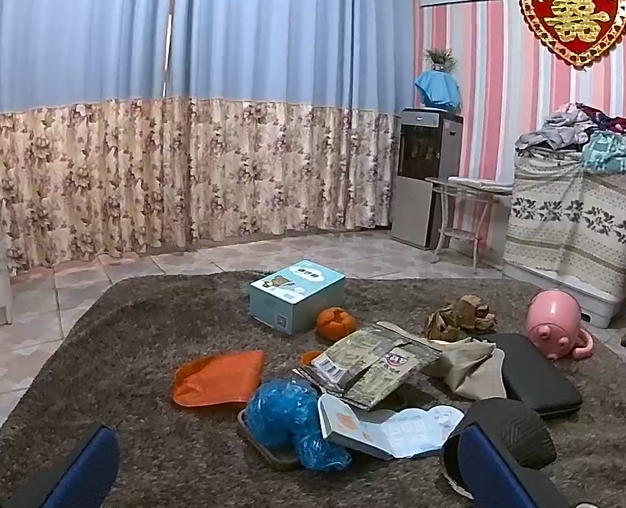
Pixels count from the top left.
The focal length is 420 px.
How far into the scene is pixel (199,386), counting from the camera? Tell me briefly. 1.2 ft or so.
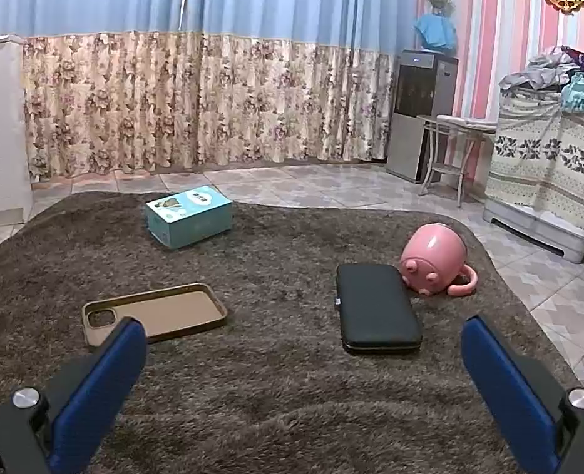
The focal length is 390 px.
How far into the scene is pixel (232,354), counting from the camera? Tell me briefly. 1.1 ft or so.
